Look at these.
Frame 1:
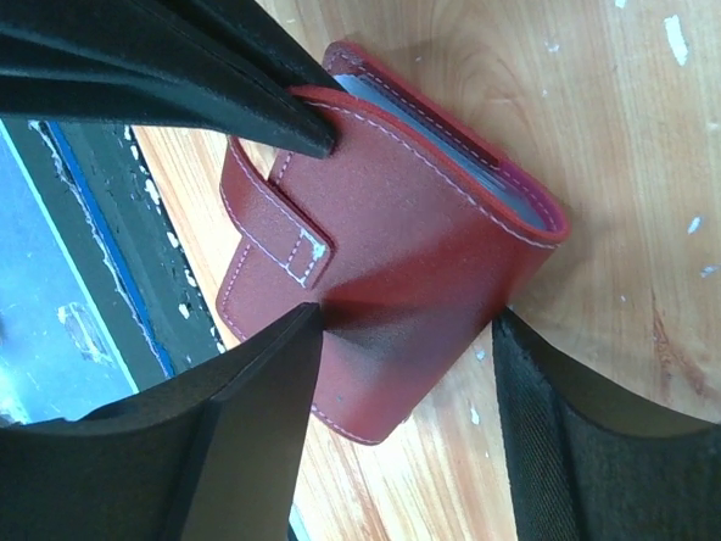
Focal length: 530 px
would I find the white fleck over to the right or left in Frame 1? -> right
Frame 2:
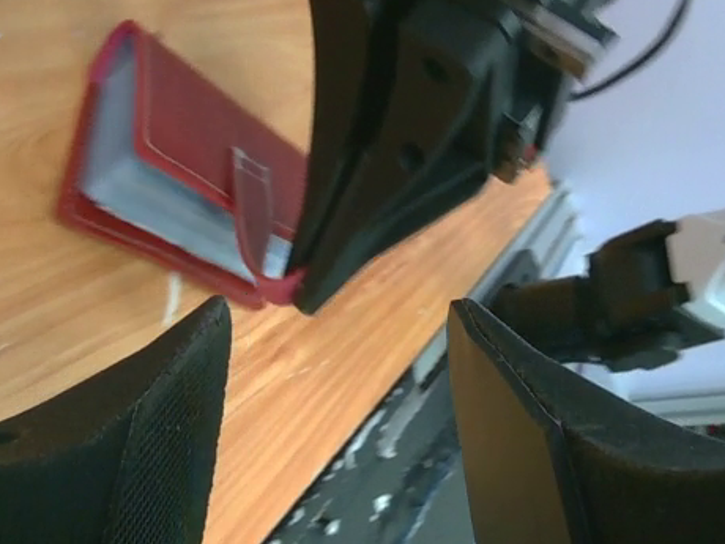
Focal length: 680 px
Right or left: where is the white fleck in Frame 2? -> left
